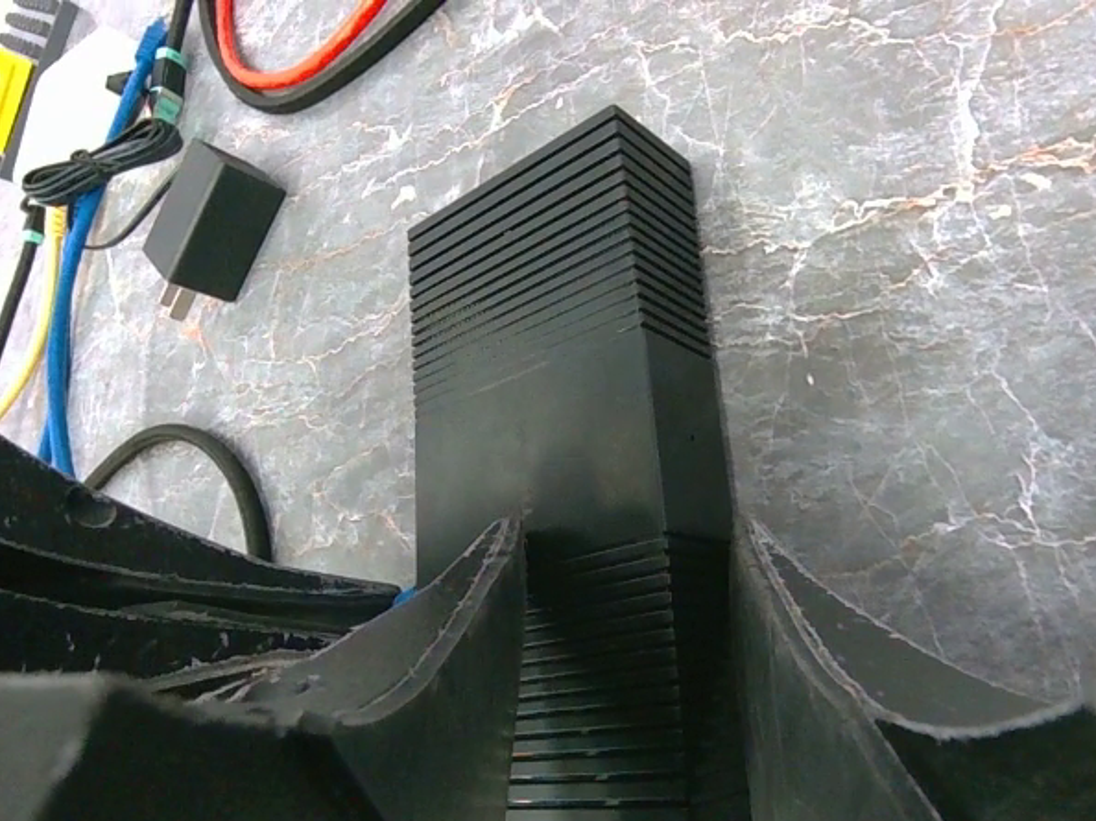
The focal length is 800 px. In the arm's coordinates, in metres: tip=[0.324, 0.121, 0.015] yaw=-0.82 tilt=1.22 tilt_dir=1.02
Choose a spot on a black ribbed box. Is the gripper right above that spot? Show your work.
Black ribbed box: at (571, 434)
Where the gripper would land: (628, 537)
Offset right in the image ≈ -0.008 m
Offset up in the image ≈ 0.020 m
Image right, in the arm's axes = (cos(yaw), sin(yaw)) = (cos(-0.82), sin(-0.82)) = (0.682, -0.731)
Image up, in the arm's axes = (-sin(yaw), cos(yaw)) = (0.731, 0.682)
Move = offset right * image right + offset up * image up = -0.008 * (0.682, -0.731) + 0.020 * (0.731, 0.682) = (0.009, 0.019) m
Target = tip + move = (0.324, 0.121) + (0.009, 0.019) = (0.333, 0.140) m
Distance to move = sqrt(0.009^2 + 0.019^2) = 0.021 m
Lined up (within 0.02 m)? 0.021 >= 0.02, so no
